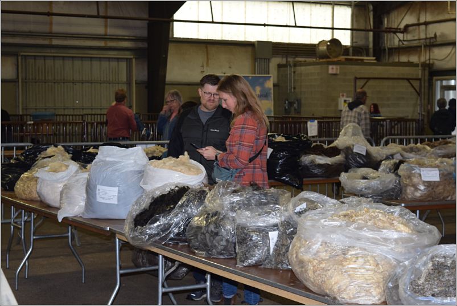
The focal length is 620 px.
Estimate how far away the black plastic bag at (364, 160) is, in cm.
605.5
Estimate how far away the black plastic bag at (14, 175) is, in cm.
498.0
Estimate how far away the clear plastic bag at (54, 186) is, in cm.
403.1
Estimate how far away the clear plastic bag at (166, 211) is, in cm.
289.6
